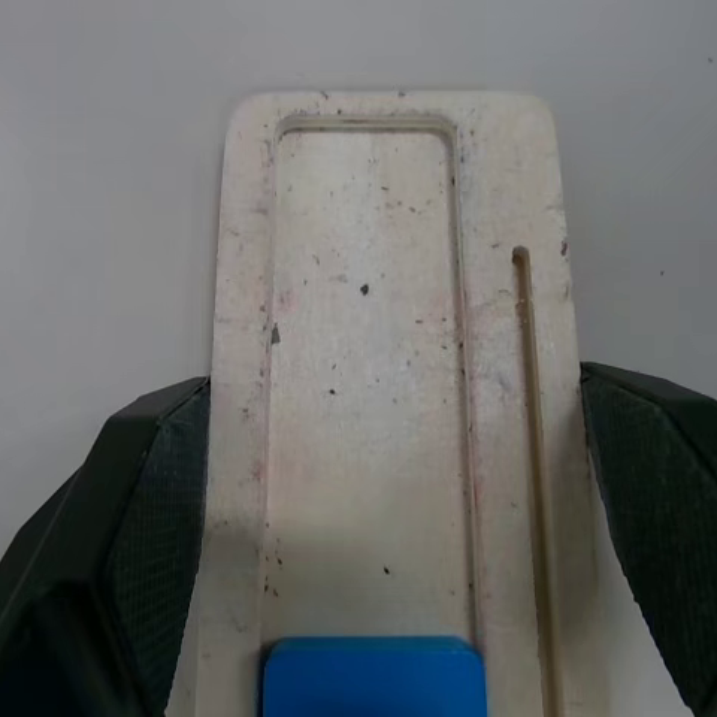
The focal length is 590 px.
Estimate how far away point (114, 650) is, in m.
0.06
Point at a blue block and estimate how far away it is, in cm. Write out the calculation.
Pixel: (315, 675)
Edge pixels: (265, 677), (484, 677)
Size in the image = 484 − 265 = 219 px
Real size ≈ 3.1 cm
Depth = focal length × real size ÷ size in the image = 590 × 3.1 ÷ 219 = 8.4 cm
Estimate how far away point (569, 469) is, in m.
0.09
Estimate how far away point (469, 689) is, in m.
0.08
